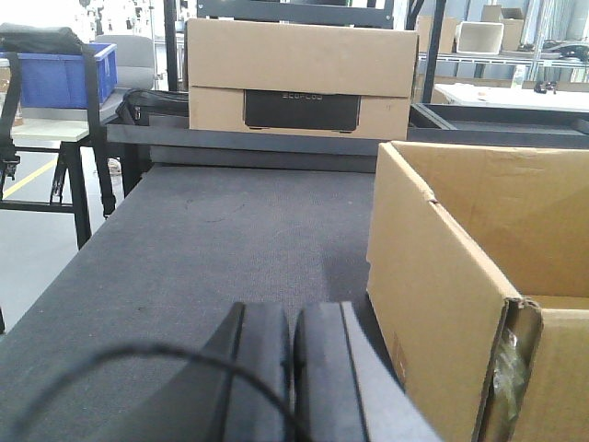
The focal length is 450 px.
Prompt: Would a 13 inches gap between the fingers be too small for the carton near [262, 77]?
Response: No.

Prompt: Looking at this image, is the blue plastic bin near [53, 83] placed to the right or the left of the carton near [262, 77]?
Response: Left.

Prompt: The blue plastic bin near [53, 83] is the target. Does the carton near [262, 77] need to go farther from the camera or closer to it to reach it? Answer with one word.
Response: Farther.

